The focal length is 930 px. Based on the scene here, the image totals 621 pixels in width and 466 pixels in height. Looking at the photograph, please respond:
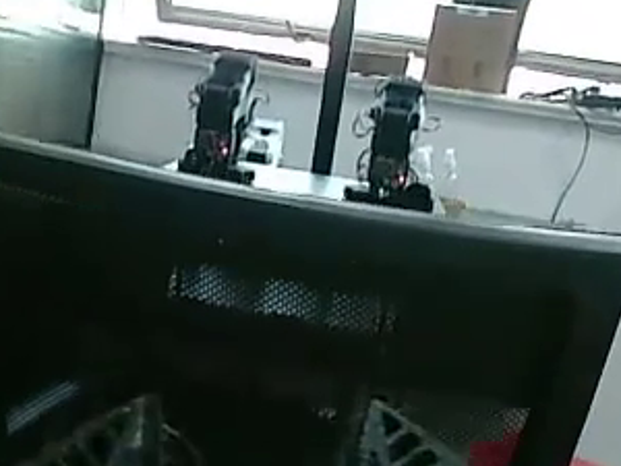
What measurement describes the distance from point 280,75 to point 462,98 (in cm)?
41.2

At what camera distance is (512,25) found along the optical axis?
7.058 ft

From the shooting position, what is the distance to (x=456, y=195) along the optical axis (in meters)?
2.175

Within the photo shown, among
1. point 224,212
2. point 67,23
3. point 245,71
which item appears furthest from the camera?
point 67,23

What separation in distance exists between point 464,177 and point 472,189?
0.111 feet

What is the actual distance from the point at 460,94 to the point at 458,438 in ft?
5.260

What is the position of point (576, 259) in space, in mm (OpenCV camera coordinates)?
(137, 14, 499)

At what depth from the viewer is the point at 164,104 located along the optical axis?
225.1cm

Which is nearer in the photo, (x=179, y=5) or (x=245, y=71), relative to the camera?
(x=245, y=71)

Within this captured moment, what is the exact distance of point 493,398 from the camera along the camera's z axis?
59.6 cm

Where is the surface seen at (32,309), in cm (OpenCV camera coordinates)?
(-19.4, 5.3, 63.5)

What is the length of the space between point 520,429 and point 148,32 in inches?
80.50

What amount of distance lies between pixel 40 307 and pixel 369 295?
0.769 feet

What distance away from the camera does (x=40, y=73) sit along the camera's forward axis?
6.349ft

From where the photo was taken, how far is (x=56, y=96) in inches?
80.57

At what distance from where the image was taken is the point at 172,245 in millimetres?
548

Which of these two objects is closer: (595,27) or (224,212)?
(224,212)

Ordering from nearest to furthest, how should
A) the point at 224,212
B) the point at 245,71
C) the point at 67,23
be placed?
the point at 224,212
the point at 245,71
the point at 67,23

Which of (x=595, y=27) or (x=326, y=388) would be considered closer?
(x=326, y=388)

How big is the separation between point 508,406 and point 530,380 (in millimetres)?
27

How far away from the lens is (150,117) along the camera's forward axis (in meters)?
2.262

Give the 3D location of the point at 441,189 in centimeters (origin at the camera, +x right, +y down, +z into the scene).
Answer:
(29.7, -9.8, 217.1)

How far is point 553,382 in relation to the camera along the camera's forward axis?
1.894ft
